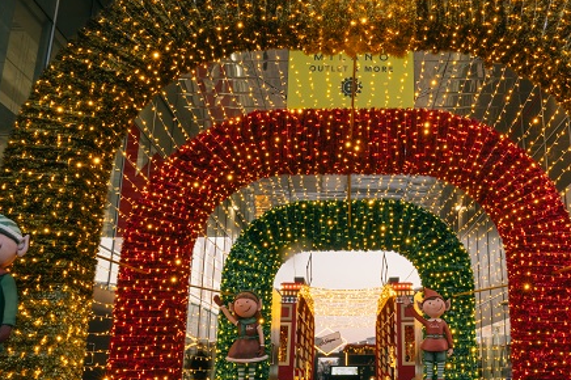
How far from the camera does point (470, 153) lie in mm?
7201

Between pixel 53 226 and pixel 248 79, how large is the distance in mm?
8294

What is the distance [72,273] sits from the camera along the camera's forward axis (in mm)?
5080

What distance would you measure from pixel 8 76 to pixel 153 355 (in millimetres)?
6580

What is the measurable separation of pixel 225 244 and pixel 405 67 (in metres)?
13.7

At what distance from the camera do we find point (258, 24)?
5771mm

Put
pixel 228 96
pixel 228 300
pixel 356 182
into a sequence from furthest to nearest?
pixel 356 182, pixel 228 96, pixel 228 300

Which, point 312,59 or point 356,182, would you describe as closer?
point 312,59

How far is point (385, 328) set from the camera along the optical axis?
54.7ft

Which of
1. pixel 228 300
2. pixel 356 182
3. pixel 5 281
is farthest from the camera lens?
pixel 356 182

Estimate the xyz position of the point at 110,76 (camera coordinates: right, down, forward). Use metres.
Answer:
(-1.70, -1.11, 5.57)

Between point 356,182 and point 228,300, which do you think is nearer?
point 228,300

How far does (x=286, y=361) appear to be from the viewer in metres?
14.7

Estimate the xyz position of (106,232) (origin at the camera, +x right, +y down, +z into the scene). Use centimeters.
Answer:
(-398, 103, 1241)

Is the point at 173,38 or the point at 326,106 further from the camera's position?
the point at 326,106

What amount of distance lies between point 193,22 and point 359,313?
25393 mm

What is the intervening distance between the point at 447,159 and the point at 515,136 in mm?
7705

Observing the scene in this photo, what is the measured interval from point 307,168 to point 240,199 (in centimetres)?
1058

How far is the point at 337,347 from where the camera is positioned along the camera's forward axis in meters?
37.1

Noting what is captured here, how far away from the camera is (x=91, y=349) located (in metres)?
11.3

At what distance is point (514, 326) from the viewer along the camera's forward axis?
21.4ft

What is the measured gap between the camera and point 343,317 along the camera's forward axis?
103 feet

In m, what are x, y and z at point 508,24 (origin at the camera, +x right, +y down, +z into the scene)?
(2.37, -1.74, 5.32)
